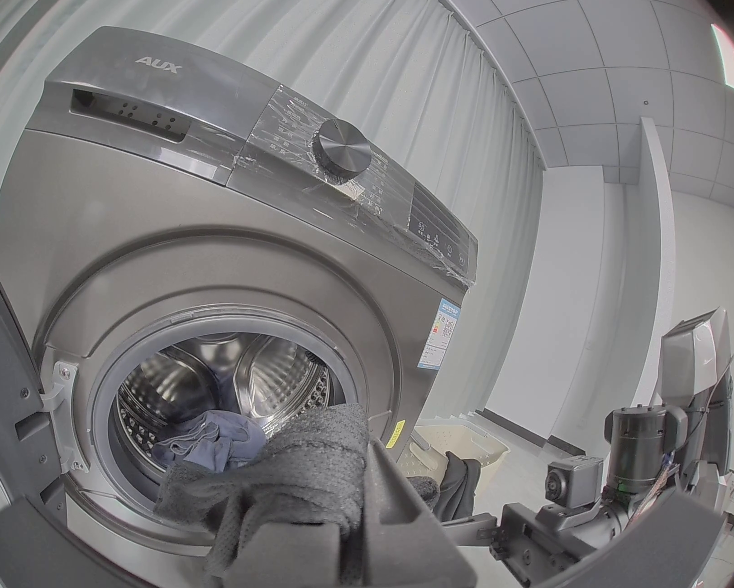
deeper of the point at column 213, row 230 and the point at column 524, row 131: point at column 524, row 131
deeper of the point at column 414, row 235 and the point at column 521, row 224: point at column 521, row 224
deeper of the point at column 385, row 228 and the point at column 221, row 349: point at column 221, row 349
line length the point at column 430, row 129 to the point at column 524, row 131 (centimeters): 177.5
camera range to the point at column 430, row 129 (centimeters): 104.9
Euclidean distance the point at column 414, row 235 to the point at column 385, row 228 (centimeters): 4.3
